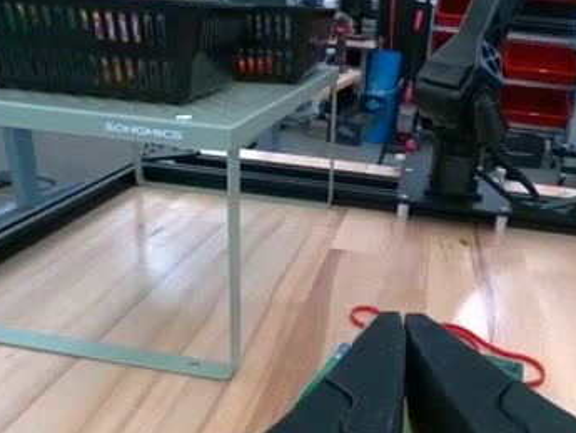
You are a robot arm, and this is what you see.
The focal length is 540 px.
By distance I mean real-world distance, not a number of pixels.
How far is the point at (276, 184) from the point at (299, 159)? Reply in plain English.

The vector from the point at (276, 184) to the point at (299, 159) has a length of 8.1cm.

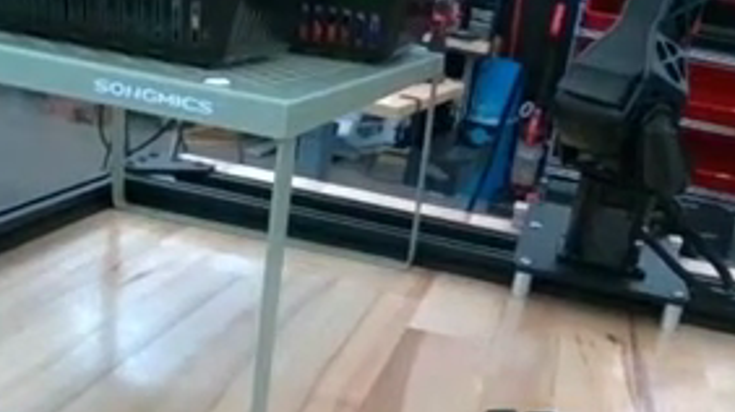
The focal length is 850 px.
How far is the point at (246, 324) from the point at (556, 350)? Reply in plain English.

The vector from the point at (246, 324) to the point at (556, 350) has a length of 18.5cm.

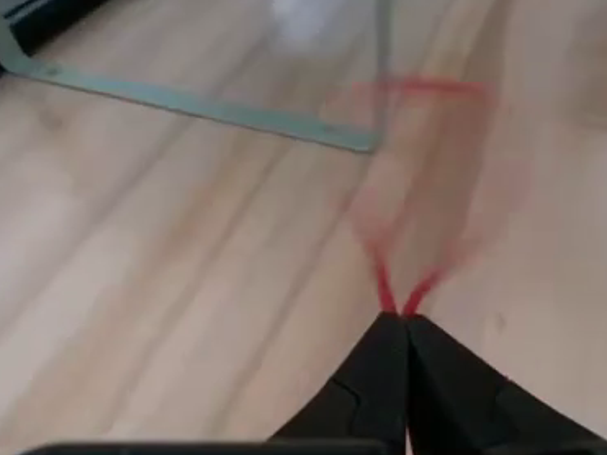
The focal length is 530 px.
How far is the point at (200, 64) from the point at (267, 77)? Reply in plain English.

The vector from the point at (200, 64) to the point at (267, 77) has a length of 4.3cm.

